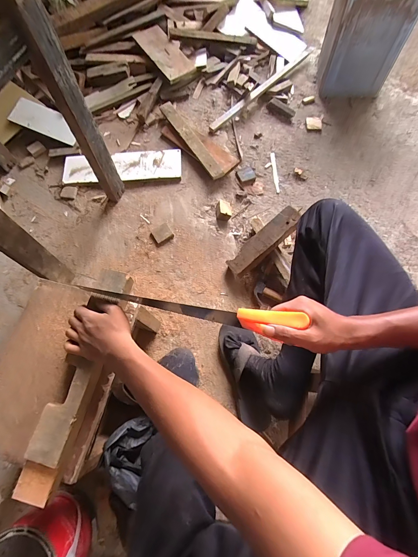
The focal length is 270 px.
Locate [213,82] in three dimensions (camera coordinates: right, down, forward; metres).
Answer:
(0.019, -0.787, 1.081)

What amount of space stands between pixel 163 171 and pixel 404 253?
32.50 inches

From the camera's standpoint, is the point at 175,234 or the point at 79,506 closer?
the point at 79,506

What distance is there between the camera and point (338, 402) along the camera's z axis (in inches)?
15.80

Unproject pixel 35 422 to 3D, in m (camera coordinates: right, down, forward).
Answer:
(-0.309, 0.257, 0.479)

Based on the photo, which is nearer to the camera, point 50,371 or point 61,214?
point 50,371

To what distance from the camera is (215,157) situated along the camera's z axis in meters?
0.918

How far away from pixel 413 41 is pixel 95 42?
1.351 m

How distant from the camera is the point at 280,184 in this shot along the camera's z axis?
94.7cm

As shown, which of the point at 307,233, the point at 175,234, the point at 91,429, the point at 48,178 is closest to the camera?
the point at 91,429

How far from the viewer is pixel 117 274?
1.721 ft

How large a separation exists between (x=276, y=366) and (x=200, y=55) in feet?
3.906

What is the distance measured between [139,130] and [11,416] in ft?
3.107

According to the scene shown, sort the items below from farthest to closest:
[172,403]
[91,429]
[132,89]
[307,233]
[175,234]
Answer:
[132,89] → [175,234] → [307,233] → [91,429] → [172,403]

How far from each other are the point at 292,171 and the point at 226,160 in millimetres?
244

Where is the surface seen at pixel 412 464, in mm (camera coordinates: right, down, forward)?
(245, 224, 323)

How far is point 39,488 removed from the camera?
422 millimetres

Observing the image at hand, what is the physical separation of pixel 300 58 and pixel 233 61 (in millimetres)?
300

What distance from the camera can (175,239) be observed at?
0.845 metres

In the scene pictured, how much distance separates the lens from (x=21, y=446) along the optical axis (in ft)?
1.529

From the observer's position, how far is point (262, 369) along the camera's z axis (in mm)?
614

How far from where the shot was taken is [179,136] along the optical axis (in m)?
0.956
